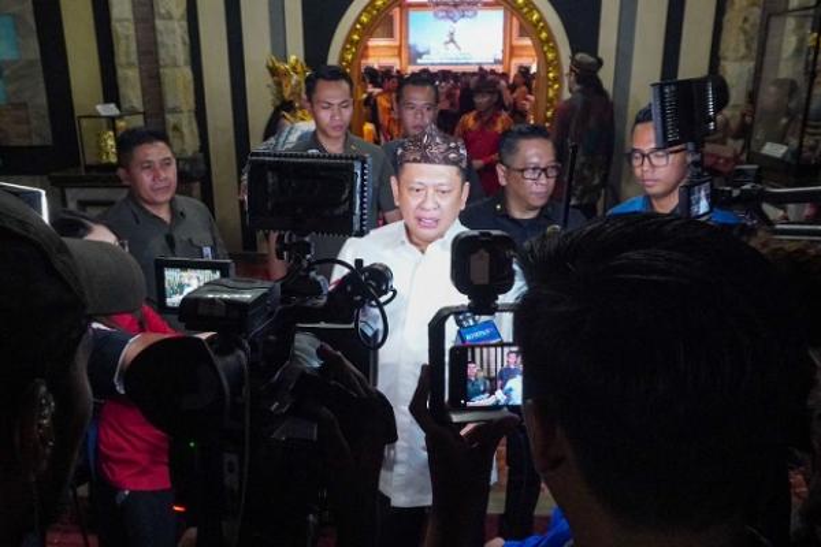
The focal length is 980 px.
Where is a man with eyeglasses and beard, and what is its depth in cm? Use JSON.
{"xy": [522, 227], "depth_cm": 229.1}
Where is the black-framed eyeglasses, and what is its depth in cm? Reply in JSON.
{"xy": [650, 156], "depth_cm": 219.6}
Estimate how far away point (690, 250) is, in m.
0.949
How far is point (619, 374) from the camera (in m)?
0.928
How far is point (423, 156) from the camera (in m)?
1.871
